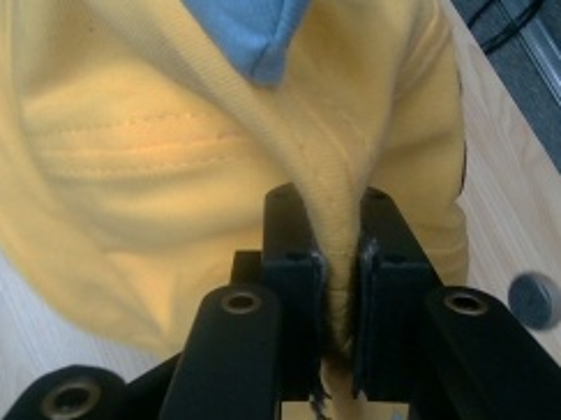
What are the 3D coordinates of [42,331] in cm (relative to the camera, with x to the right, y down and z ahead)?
(-17.7, 9.0, 37.1)

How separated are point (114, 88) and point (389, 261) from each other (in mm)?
74

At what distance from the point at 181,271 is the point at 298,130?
63 mm

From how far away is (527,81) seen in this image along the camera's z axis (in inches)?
47.00

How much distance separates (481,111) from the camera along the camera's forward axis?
462 mm

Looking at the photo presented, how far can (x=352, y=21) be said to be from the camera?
107 mm

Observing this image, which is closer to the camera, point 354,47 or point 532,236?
point 354,47

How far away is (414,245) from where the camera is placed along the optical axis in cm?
8.3

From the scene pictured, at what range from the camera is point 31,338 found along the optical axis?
369 mm

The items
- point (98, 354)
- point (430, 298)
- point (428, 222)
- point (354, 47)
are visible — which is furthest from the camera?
point (98, 354)

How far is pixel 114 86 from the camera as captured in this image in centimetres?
11.4

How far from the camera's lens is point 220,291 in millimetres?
76

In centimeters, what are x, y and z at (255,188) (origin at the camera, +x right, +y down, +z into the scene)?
(-0.6, -0.5, 11.2)

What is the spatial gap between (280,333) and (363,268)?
0.83 inches

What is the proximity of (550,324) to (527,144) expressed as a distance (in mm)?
159

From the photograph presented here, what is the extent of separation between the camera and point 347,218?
8.6cm

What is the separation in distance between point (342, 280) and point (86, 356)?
13.22 inches

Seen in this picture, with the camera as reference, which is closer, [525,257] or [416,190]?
[416,190]

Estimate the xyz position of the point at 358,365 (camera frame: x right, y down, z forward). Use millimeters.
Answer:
(13, 26, 84)

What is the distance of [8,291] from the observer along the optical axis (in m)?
0.376

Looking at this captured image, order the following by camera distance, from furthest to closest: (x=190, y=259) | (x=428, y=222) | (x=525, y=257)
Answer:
(x=525, y=257), (x=428, y=222), (x=190, y=259)

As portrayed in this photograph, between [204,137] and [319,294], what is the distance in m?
0.045

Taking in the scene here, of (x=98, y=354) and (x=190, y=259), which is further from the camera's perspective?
(x=98, y=354)
